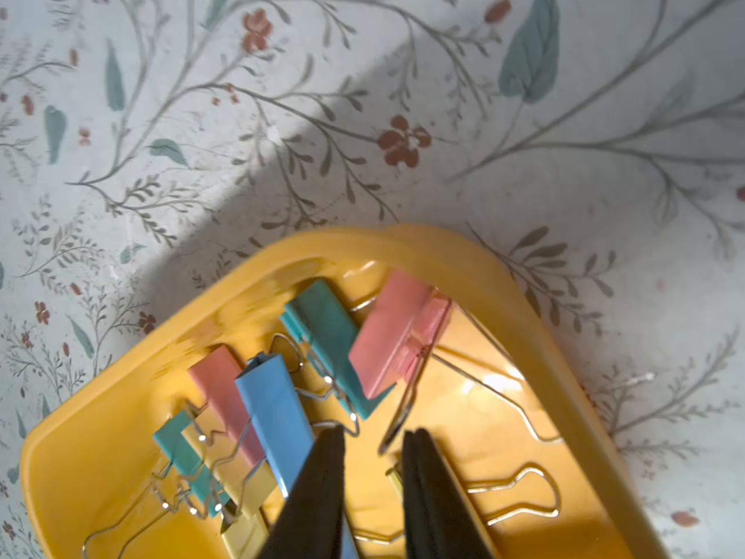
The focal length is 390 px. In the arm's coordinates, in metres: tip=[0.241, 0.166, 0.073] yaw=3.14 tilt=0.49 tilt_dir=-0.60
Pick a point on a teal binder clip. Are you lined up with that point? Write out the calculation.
Teal binder clip: pixel (315, 317)
Going straight down, the gripper lands at: (441, 342)
Gap right in the picture ≈ -0.046 m
Gap up in the picture ≈ 0.007 m
Picture right, in the arm's axes = (cos(yaw), sin(yaw)) = (cos(3.14), sin(3.14)) = (-1.000, 0.002)
Picture up, in the arm's axes = (-sin(yaw), cos(yaw)) = (-0.002, -1.000)
Move = gap right × picture right + gap up × picture up = -0.046 × (-1.000, 0.002) + 0.007 × (-0.002, -1.000) = (0.046, -0.007) m
Target = tip + move = (0.241, 0.166) + (0.046, -0.007) = (0.287, 0.159) m
Length of the move = √(0.046² + (-0.007)²) = 0.047 m
Lined up (within 0.02 m)? 0.047 ≥ 0.02, so no
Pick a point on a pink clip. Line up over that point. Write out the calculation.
Pink clip: pixel (215, 372)
Going straight down, the gripper lands at: (441, 342)
Gap right in the picture ≈ -0.104 m
Gap up in the picture ≈ -0.030 m
Picture right, in the arm's axes = (cos(yaw), sin(yaw)) = (cos(3.14), sin(3.14)) = (-1.000, 0.002)
Picture up, in the arm's axes = (-sin(yaw), cos(yaw)) = (-0.002, -1.000)
Move = gap right × picture right + gap up × picture up = -0.104 × (-1.000, 0.002) + (-0.030) × (-0.002, -1.000) = (0.104, 0.030) m
Target = tip + move = (0.241, 0.166) + (0.104, 0.030) = (0.345, 0.196) m
Length of the move = √(0.104² + 0.030²) = 0.108 m
Lined up before the move (within 0.02 m)? 0.108 ≥ 0.02, so no
